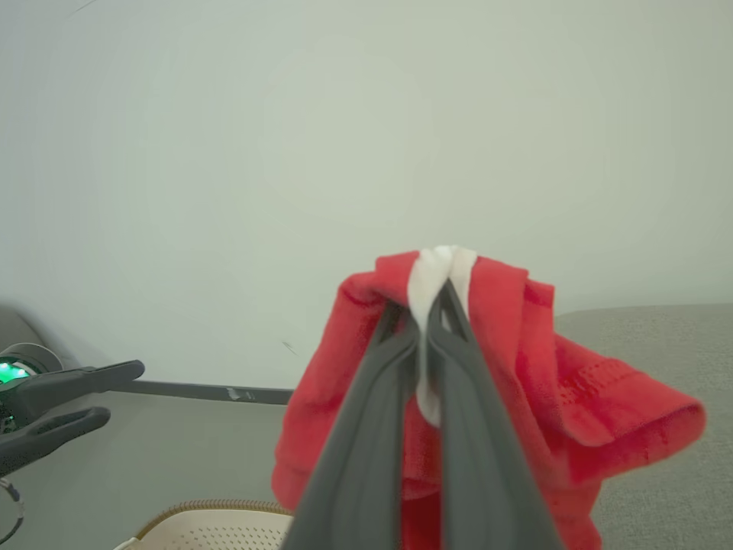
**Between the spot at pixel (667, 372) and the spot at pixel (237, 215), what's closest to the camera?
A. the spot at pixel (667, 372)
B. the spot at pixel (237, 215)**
A

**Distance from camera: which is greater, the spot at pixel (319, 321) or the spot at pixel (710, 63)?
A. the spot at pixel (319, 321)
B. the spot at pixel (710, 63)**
A

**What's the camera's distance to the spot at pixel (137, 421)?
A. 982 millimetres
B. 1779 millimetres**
A

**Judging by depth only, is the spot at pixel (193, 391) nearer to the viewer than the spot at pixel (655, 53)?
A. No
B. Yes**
A

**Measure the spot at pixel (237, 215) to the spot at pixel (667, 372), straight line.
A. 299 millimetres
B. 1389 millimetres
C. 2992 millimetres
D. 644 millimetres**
D

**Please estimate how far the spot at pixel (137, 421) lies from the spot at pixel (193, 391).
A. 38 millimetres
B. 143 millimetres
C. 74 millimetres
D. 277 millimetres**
B

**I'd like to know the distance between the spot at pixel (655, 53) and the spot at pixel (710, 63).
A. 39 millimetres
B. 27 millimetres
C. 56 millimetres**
C

